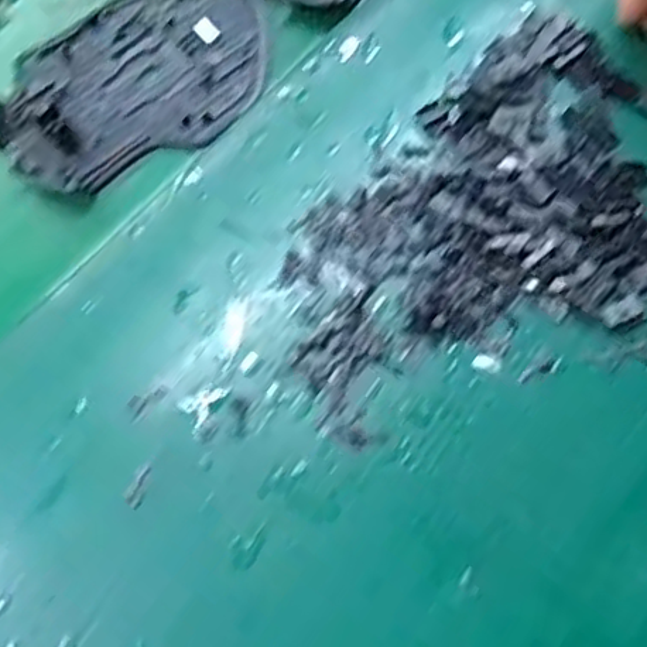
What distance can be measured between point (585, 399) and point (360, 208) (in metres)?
0.109

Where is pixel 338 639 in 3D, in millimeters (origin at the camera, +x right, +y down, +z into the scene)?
(6, 103, 298)

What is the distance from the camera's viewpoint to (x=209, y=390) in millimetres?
318

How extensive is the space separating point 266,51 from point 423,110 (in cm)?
7.0

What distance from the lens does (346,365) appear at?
318 mm

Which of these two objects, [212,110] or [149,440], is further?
[212,110]

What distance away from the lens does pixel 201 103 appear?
0.353 m

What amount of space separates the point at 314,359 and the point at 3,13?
0.205 metres

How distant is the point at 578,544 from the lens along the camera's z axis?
30.3cm

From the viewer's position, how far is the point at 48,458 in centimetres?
31.3

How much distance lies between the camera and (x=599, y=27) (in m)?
0.344

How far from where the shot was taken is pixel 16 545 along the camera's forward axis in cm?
30.9

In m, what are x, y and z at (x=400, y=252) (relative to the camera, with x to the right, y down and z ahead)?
(0.029, -0.027, 0.328)

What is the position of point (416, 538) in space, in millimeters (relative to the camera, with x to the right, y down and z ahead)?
(32, 73, 306)

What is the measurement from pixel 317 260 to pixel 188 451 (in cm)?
8.2

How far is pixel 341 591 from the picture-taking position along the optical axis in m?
0.302

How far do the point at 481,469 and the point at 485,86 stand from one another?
15.0 centimetres

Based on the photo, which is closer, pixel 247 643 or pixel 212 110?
pixel 247 643

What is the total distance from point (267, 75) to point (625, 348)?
0.579 feet

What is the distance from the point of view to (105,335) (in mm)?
326

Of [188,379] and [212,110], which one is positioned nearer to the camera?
[188,379]
